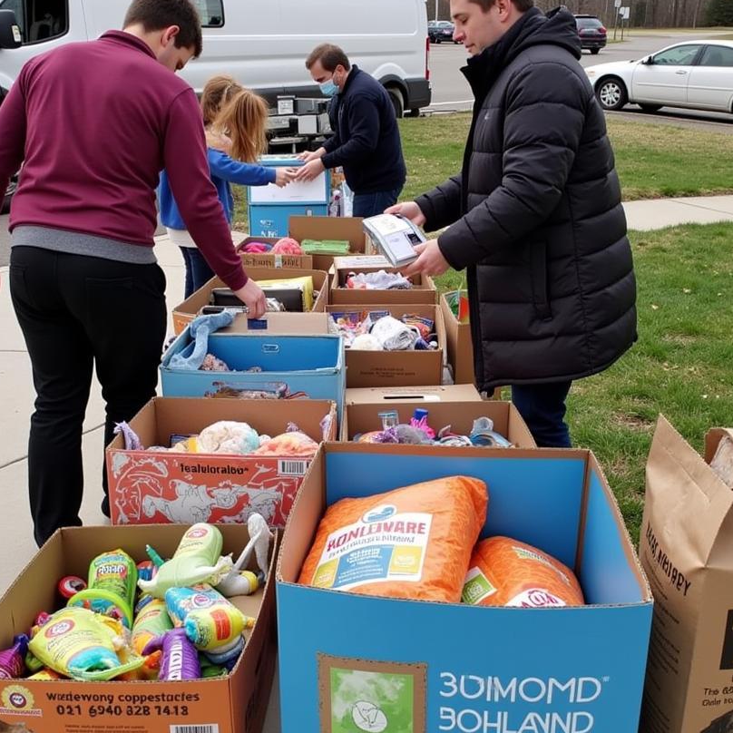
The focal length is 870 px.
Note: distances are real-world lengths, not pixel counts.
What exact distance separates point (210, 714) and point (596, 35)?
37.7 meters

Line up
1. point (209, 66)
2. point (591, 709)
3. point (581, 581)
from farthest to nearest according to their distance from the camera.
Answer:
point (209, 66) → point (581, 581) → point (591, 709)

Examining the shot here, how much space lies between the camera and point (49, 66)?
2.34m

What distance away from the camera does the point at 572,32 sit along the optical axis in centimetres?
237

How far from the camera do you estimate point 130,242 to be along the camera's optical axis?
2.44 metres

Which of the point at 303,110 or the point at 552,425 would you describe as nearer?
the point at 552,425

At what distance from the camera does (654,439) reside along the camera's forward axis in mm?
1956

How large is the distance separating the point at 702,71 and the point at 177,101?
47.2 feet

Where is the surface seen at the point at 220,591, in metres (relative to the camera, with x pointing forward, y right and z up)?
(2.20, -0.37, -0.57)

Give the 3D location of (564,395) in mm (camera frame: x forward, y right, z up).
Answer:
(2707, 608, -91)

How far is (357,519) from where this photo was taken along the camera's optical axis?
6.35ft

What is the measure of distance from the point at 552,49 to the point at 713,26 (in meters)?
67.0

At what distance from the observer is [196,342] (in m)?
2.98

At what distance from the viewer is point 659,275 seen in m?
6.26

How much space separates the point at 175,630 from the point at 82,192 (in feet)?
3.91

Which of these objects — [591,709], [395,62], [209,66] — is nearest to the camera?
[591,709]

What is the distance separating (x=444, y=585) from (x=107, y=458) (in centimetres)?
107

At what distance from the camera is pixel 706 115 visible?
16336 millimetres

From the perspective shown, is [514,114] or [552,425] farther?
[552,425]

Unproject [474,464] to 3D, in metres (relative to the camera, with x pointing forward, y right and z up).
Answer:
(2.08, 0.26, -0.23)

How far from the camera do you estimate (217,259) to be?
2.64m

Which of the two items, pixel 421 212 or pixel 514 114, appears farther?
pixel 421 212

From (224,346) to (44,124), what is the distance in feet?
3.29
